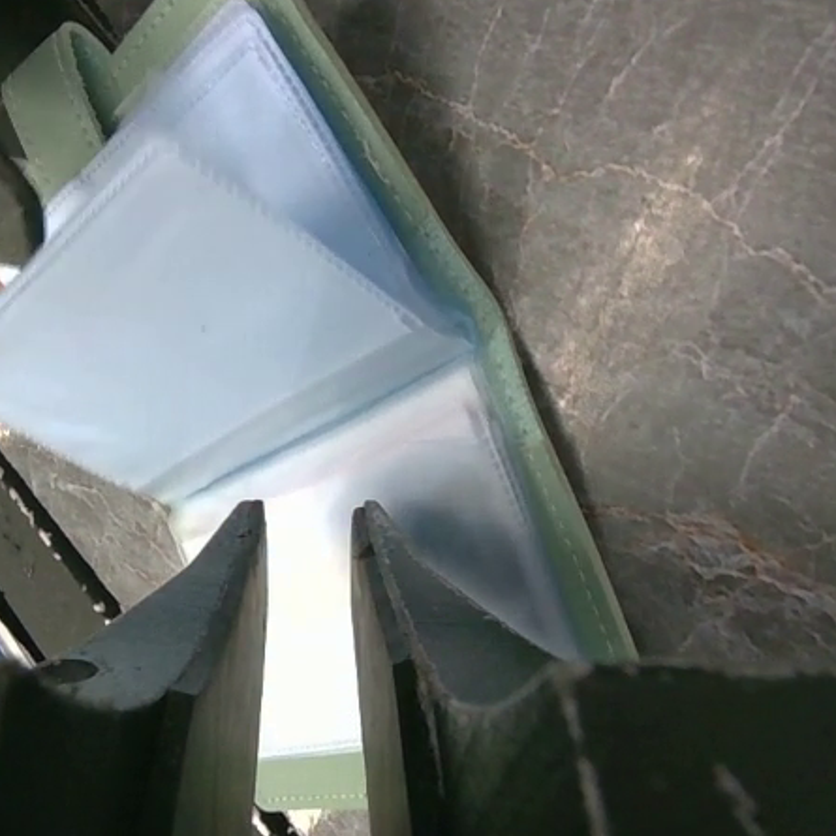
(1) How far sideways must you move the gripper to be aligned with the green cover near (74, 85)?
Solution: Estimate: 1.8in left.
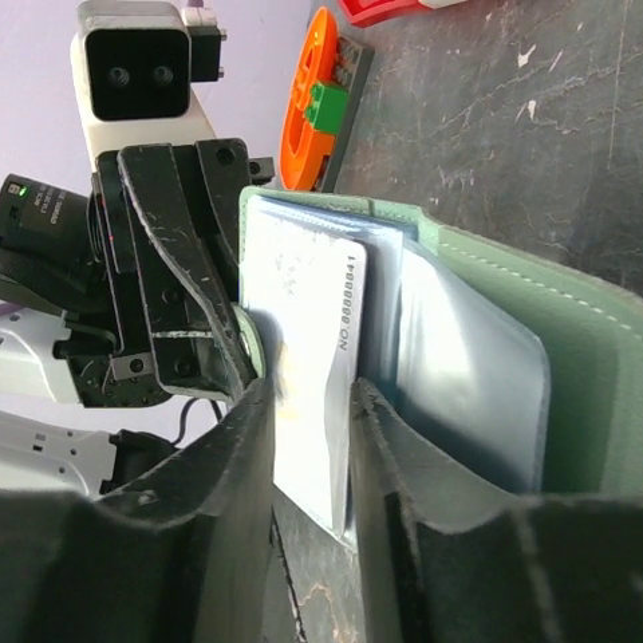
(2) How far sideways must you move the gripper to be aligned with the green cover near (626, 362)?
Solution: Estimate: 2.3in right.
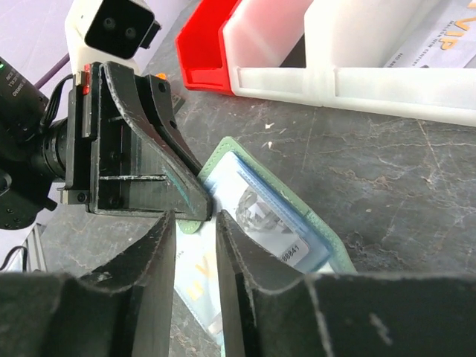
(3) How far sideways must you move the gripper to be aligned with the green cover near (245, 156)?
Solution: Estimate: 1.0in right.
